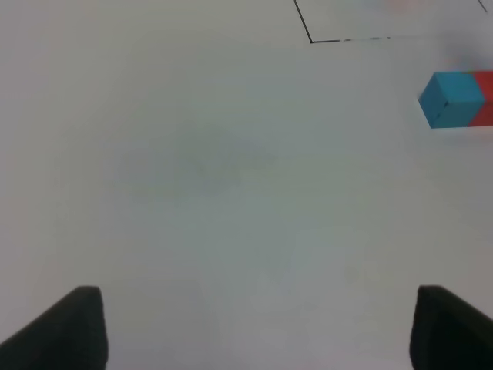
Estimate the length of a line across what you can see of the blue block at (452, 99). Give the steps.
Physical span ≈ 4.8 cm
Endpoints: (452, 72), (452, 127)
Span in the image = 127 − 72 = 55 px
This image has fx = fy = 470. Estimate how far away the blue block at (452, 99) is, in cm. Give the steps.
Distance = focal length × physical span / span in the image = 470 × 4.8 / 55 = 41.0 cm
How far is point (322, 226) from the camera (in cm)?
36.0
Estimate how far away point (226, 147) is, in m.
0.40
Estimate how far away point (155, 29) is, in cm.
48.0
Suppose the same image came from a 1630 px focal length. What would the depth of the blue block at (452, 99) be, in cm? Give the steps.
Distance = focal length × physical span / span in the image = 1630 × 4.8 / 55 = 142.3 cm
